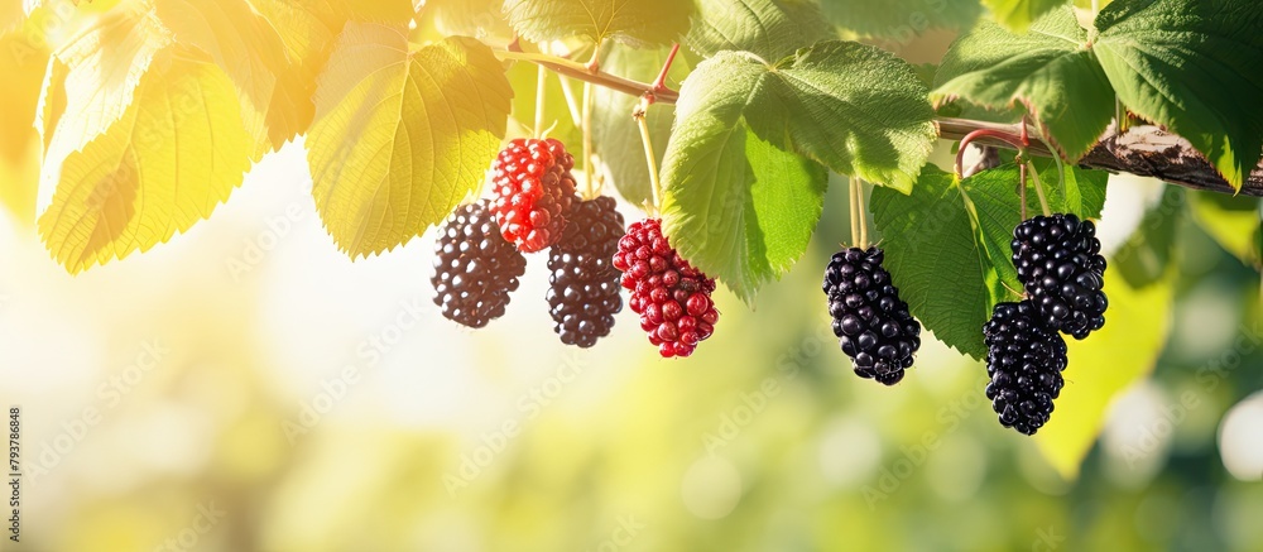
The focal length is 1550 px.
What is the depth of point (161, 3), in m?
0.251
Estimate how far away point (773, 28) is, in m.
0.281
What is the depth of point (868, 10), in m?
0.305
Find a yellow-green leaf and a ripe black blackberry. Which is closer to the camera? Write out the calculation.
Yellow-green leaf: at (401, 133), depth ~ 26.6 cm
Ripe black blackberry: at (586, 273), depth ~ 31.2 cm
Compare the depths: 26.6 < 31.2
Closer to the camera: yellow-green leaf
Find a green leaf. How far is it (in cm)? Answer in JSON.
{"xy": [793, 123], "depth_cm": 25.3}
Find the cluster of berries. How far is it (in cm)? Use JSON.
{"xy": [570, 258], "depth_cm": 31.2}
